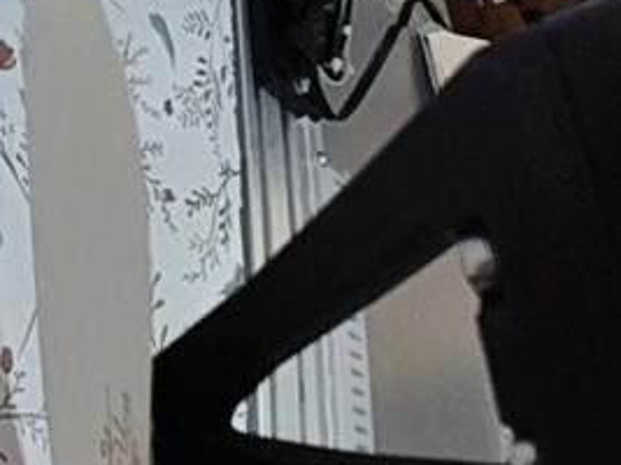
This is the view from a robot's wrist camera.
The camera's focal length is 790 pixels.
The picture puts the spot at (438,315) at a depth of 63.7 cm.
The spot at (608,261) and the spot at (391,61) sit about 65.1 cm from each other.
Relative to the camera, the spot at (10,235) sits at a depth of 24.2 cm.
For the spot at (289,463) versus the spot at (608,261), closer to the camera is the spot at (608,261).
